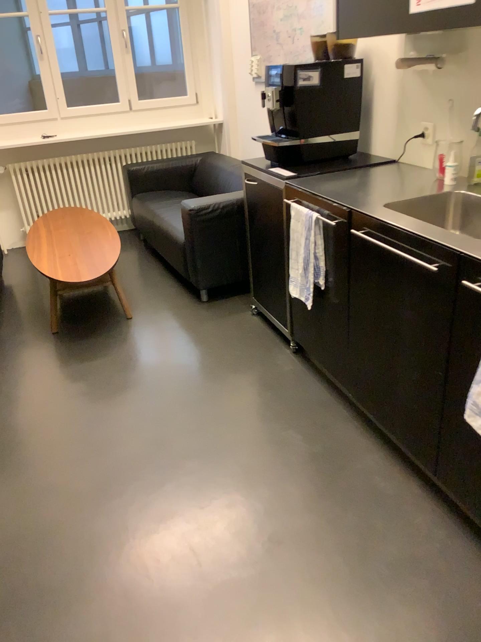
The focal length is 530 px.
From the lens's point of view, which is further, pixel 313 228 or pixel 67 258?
pixel 67 258

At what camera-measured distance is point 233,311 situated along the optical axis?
3.32 meters

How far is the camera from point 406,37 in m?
2.22

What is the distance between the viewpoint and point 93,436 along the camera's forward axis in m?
2.27

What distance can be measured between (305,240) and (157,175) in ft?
8.57

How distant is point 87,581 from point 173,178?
3570mm

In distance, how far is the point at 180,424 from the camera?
2.30 metres

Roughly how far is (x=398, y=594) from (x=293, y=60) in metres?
3.04

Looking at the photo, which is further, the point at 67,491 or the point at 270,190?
the point at 270,190

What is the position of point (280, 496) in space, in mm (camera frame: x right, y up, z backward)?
(145, -641, -1876)

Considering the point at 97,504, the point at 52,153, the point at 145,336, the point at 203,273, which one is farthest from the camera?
the point at 52,153

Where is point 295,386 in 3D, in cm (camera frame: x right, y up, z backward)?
(26, -34, -251)

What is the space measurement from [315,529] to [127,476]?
736 mm

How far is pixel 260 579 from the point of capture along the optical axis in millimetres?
1586

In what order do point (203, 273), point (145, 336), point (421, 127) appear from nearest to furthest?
point (421, 127)
point (145, 336)
point (203, 273)

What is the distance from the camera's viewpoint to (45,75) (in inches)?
171

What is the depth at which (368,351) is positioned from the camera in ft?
6.66

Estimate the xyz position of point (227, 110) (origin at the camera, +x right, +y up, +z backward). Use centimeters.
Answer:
(-10, 177, -465)

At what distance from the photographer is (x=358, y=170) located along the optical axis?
2557 millimetres

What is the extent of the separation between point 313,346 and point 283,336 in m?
0.46

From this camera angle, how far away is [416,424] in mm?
1815

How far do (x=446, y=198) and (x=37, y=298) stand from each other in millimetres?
2778

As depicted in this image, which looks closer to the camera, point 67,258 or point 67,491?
point 67,491
